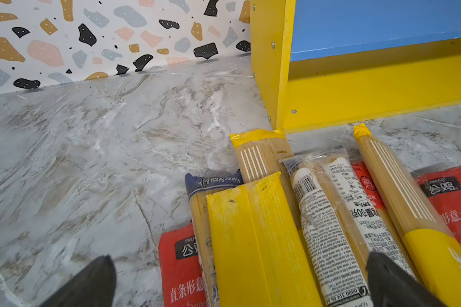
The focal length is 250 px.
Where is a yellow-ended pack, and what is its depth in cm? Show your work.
Position in the image: (271, 300)
Edges: (217, 282), (306, 255)
Apparent span = sqrt((306 - 217)**2 + (282 - 255)**2) = 93 px
Actual span ~ 8.3 cm
Distance = focal length * actual span / apparent span = 250 * 8.3 / 93 = 22.3 cm
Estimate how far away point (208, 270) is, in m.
0.247
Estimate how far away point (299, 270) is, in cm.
22.2
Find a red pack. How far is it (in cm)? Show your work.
Position in the image: (181, 271)
Edges: (162, 285), (203, 280)
Apparent span = sqrt((203 - 162)**2 + (285 - 280)**2) = 41 px
Actual span ~ 4.4 cm
Distance = focal length * actual span / apparent span = 250 * 4.4 / 41 = 26.8 cm
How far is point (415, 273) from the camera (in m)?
0.235
